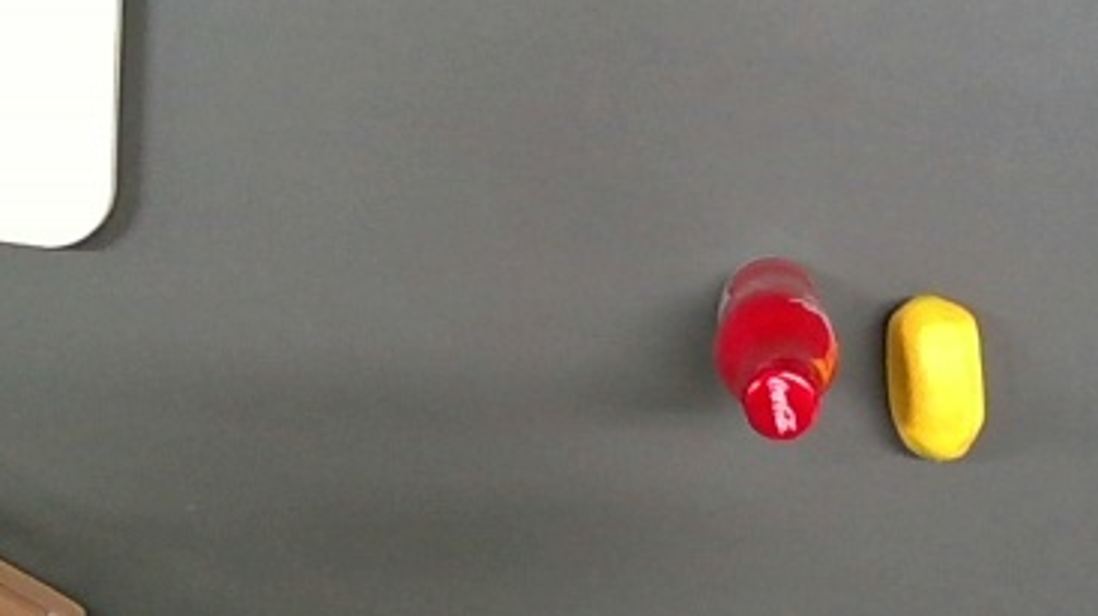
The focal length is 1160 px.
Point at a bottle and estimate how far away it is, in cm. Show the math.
Position in the image: (779, 351)
Edges: (716, 348), (836, 348)
Size in pixels = 836 - 716 = 120 px
Real size ~ 4.8 cm
Depth = focal length * real size / size in pixels = 1160 * 4.8 / 120 = 46.4 cm
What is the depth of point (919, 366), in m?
0.552
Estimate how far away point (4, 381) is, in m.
0.610
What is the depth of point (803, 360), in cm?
42.8
